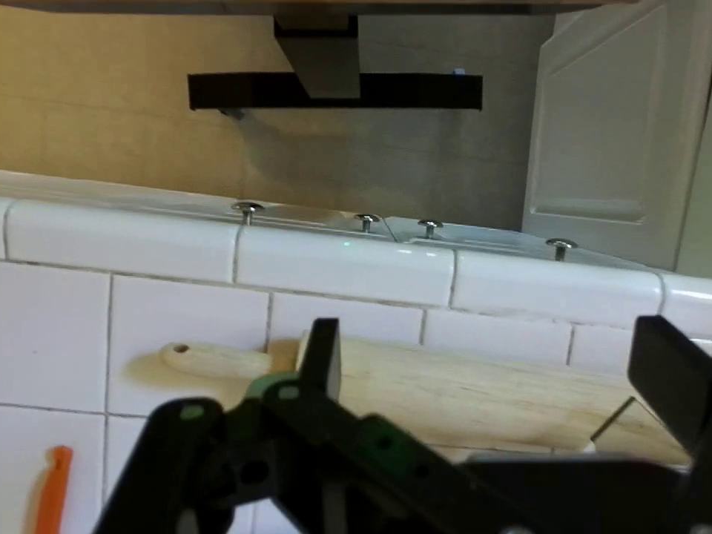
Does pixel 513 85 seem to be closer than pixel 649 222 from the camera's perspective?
No

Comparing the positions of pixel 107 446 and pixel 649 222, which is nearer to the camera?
pixel 107 446

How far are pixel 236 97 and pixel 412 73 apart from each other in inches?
15.50

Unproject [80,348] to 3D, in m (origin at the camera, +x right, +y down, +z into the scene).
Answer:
(-0.198, 0.059, 0.403)

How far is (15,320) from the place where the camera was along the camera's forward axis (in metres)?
0.401

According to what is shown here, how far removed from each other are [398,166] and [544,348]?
1017 millimetres

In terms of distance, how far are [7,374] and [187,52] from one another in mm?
1154

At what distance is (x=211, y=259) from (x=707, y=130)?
1.724 feet

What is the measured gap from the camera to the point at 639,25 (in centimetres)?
72.5

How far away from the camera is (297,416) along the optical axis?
0.108 metres

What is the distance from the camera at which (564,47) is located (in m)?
1.024

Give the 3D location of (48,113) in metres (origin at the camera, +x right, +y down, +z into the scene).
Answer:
(-0.768, -0.384, 1.413)

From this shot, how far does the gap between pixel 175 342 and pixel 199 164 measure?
108.5 cm

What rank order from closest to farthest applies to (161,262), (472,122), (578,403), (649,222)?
(578,403) < (161,262) < (649,222) < (472,122)

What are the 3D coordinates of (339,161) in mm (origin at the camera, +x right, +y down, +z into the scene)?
(-41, -267, 1378)

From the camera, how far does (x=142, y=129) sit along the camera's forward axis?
1.404 m

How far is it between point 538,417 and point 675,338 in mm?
228

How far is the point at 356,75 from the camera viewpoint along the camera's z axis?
919 mm

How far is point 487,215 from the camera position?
53.77 inches

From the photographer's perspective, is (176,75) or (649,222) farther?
(176,75)

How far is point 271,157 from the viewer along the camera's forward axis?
54.71 inches

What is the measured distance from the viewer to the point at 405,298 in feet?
1.297

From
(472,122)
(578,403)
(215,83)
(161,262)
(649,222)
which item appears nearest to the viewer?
(578,403)
